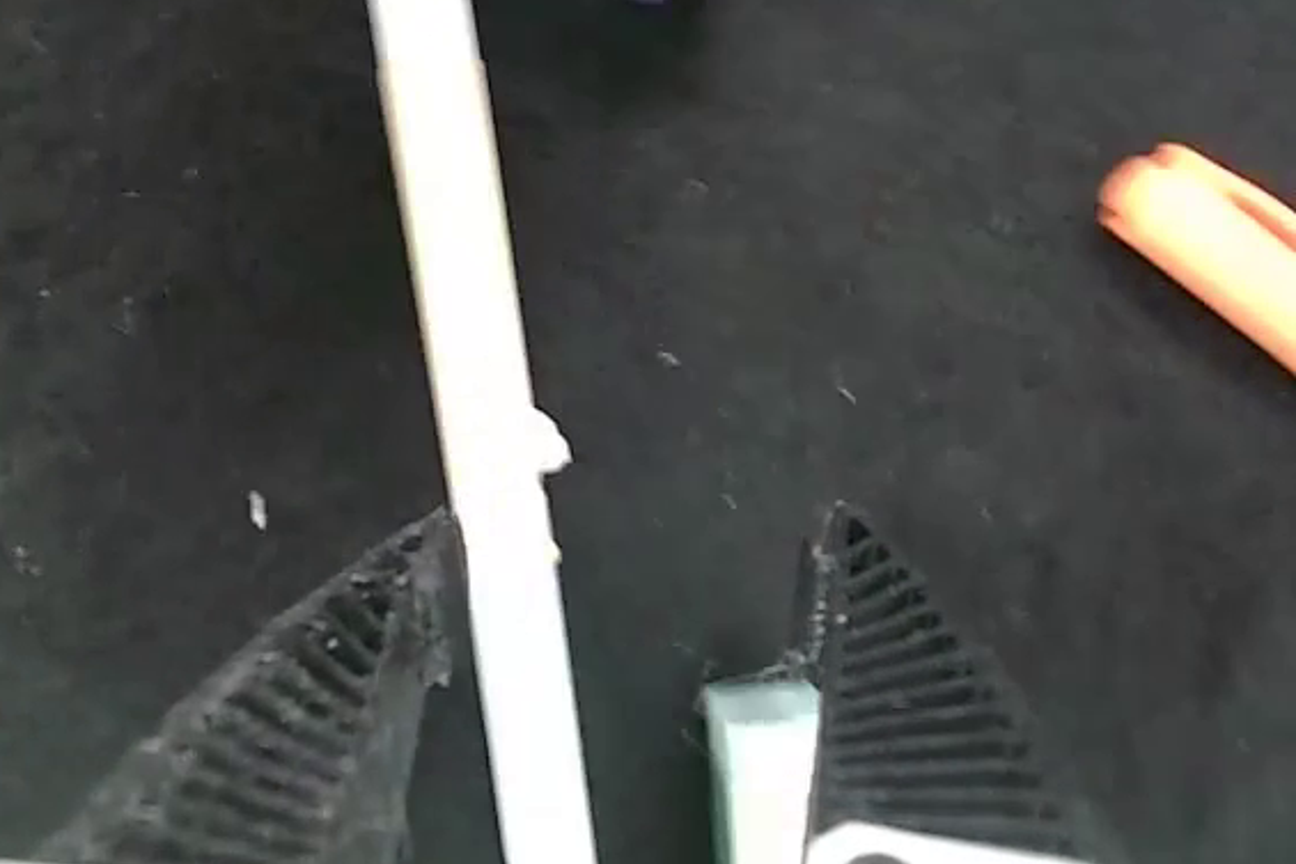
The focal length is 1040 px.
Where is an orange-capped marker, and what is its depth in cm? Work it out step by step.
Location: (1212, 230)
Opposite edges: (1190, 289), (1264, 193)
Apparent size = sqrt((1264 - 1190)^2 + (289 - 193)^2) = 121 px
True size: about 1.7 cm
Depth = focal length * true size / apparent size = 1040 * 1.7 / 121 = 14.6 cm
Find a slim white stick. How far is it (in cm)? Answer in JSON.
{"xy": [498, 448], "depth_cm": 14.2}
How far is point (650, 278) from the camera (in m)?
0.155
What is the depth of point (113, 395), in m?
0.150
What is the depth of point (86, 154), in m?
0.148
